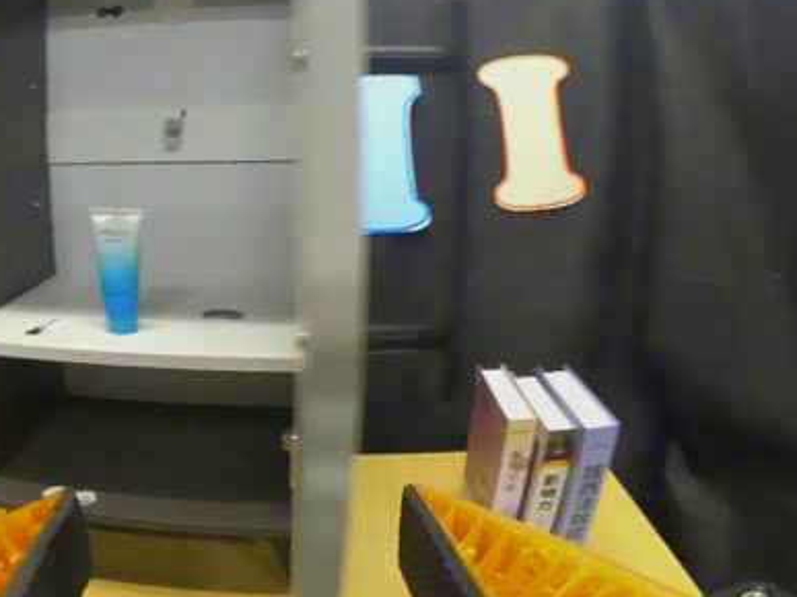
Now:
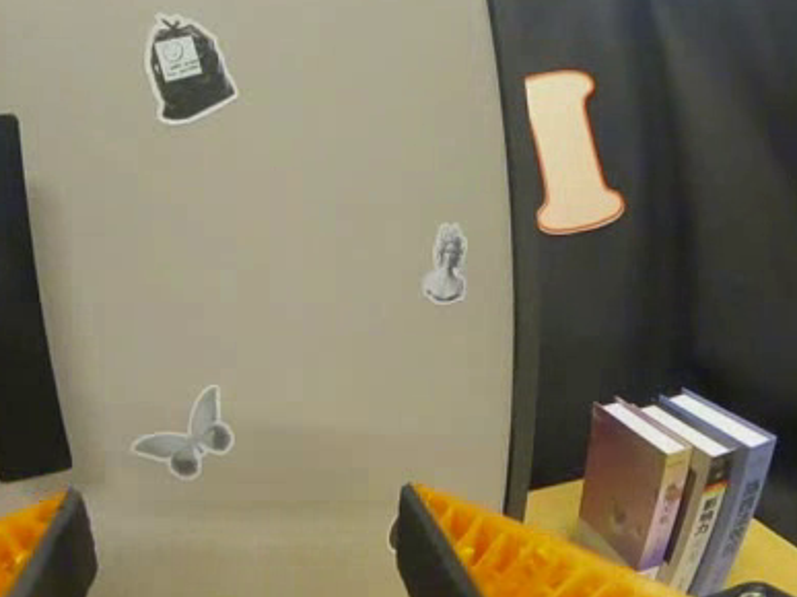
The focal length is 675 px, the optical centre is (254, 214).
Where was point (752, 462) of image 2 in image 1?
[592, 444]
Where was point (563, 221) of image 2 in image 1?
[521, 199]
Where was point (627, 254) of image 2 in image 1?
[585, 238]
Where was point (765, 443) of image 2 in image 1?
[607, 427]
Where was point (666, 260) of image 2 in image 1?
[630, 249]
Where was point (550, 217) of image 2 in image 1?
[509, 193]
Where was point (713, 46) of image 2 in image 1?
[698, 41]
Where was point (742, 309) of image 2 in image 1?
[694, 305]
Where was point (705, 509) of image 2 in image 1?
[547, 484]
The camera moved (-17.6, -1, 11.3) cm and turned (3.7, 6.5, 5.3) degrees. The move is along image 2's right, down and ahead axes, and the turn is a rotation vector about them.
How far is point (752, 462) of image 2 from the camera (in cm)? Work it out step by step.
In image 1: (592, 444)
Lens distortion: too large to triangulate
Depth by eye ≈ 44.8 cm
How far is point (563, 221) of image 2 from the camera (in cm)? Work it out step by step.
In image 1: (521, 199)
Lens distortion: too large to triangulate
Depth by eye ≈ 103.4 cm
